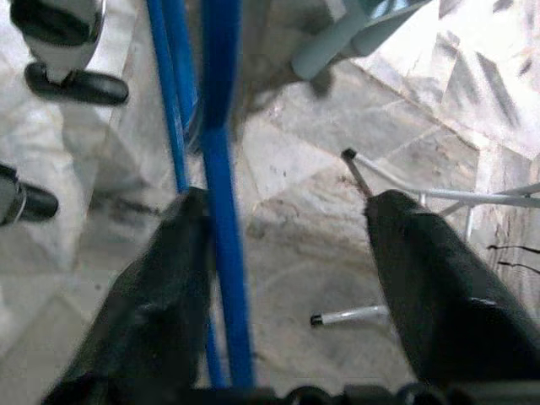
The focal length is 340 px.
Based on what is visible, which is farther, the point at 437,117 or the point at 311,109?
the point at 437,117

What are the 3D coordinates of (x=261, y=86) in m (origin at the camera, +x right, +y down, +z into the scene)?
(-0.022, -0.295, 0.907)

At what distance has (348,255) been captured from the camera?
99.5 cm

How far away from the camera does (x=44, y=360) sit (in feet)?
2.260

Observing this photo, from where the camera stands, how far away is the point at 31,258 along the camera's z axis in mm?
681

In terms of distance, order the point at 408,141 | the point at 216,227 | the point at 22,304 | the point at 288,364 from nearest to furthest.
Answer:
the point at 216,227 < the point at 22,304 < the point at 288,364 < the point at 408,141

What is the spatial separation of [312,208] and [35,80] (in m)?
0.696

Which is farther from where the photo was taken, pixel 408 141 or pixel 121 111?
pixel 408 141

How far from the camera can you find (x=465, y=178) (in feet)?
3.985

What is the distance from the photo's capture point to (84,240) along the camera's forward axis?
0.719 meters

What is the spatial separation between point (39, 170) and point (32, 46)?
1.061 feet

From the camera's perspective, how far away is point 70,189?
2.329ft

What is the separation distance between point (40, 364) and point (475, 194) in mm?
1034

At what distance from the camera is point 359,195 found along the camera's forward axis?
3.337 ft

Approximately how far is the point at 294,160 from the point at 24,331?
0.710m

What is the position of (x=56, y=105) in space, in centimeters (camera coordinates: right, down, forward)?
(-44.2, -19.2, 70.6)

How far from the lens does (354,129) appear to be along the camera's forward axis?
101.8cm

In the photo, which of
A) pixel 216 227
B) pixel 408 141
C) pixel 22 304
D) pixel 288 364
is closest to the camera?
pixel 216 227

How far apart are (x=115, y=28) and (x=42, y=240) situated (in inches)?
18.86

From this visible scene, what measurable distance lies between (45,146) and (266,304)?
0.616 meters

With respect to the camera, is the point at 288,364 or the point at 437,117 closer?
the point at 288,364

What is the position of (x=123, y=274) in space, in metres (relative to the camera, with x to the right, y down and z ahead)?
(-0.031, 0.016, 0.073)

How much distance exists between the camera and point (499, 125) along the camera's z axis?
1304 millimetres
